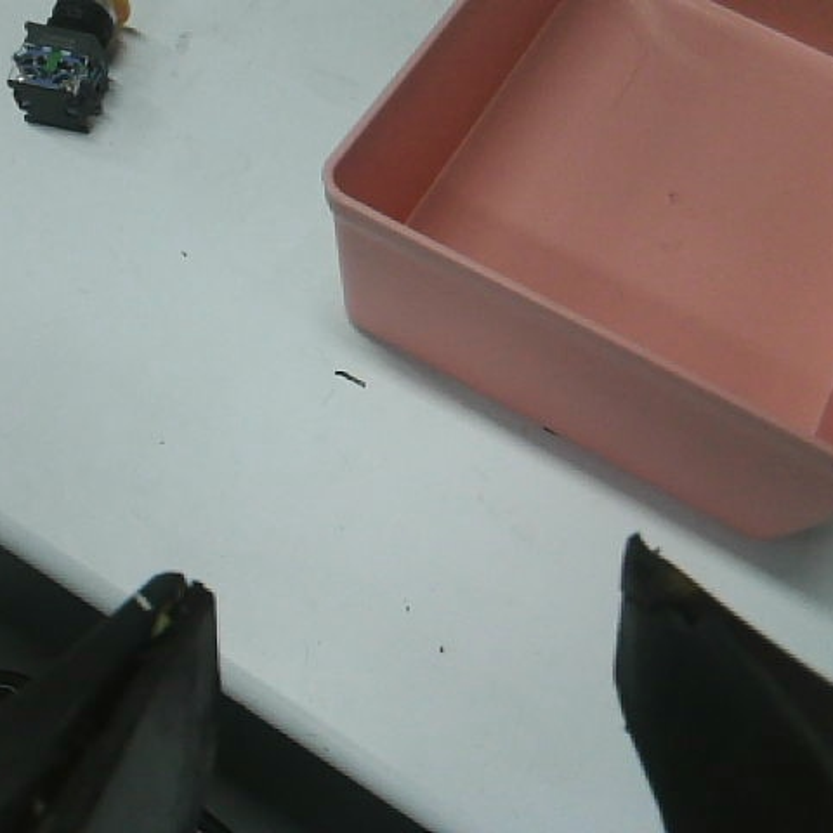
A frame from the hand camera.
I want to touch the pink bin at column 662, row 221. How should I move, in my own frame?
You'd move 13.0 centimetres to the right, 0.1 centimetres up and 34.3 centimetres forward.
